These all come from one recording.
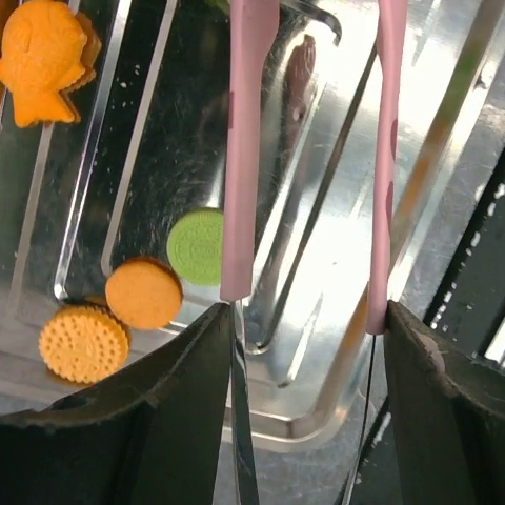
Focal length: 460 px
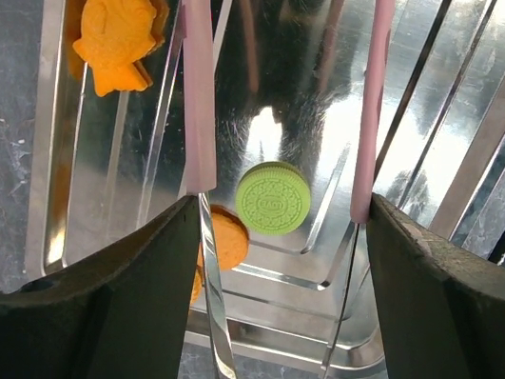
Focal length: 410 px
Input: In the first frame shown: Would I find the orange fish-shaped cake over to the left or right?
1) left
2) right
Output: 1
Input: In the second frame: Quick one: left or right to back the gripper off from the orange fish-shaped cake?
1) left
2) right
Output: 2
